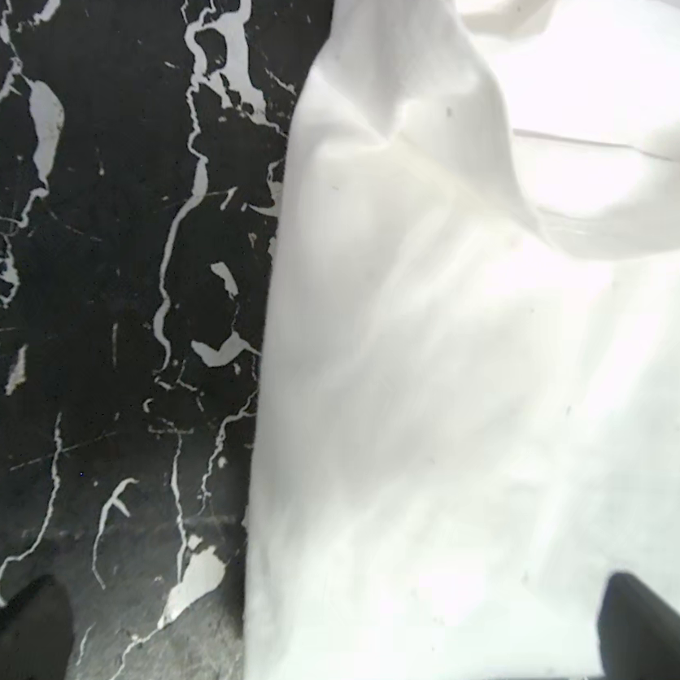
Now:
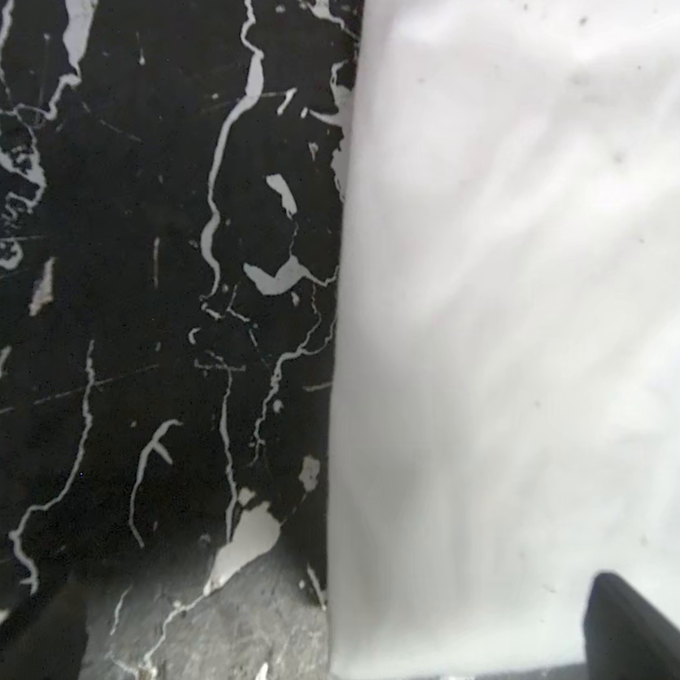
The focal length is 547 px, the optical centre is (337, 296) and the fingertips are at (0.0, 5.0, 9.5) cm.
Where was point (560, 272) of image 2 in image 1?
[456, 342]
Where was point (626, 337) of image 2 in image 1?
[514, 397]
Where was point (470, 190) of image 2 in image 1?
[376, 278]
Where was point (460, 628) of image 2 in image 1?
[360, 656]
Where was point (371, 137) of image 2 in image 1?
[291, 238]
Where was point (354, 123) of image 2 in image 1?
[281, 221]
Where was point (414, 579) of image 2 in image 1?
[317, 616]
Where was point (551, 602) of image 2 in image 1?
[441, 632]
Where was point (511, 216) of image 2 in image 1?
[413, 298]
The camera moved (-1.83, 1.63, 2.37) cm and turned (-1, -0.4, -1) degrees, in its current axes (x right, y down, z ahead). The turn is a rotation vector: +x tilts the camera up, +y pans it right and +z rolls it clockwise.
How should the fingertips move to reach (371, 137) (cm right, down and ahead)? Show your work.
Match in image 1: (291, 238)
Lens distortion: small, but non-square pixels can throw off triangulation
Estimated depth ~ 13.3 cm
Right of the camera ~ 0.8 cm
Down from the camera ~ -3.6 cm
Offset = (right, down, depth) - fingertips = (0.8, -3.6, 13.3) - (0.0, 5.0, 9.5) = (0.8, -8.6, 3.8) cm
Between the fingers? no
